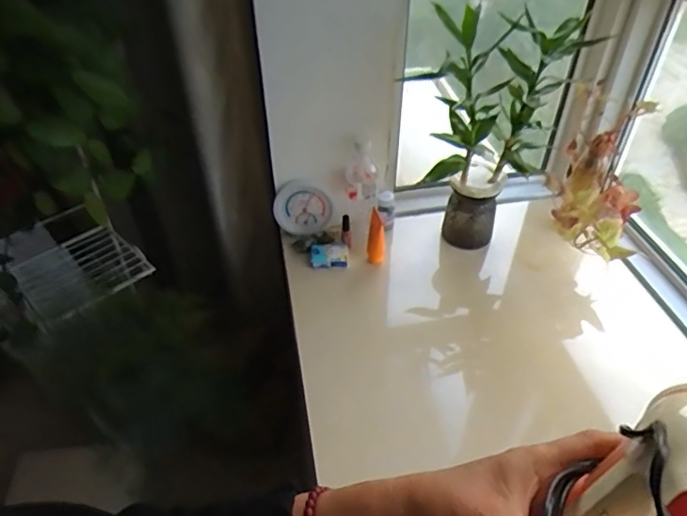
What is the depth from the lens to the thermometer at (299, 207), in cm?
108.3
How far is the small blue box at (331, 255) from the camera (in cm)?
106.8
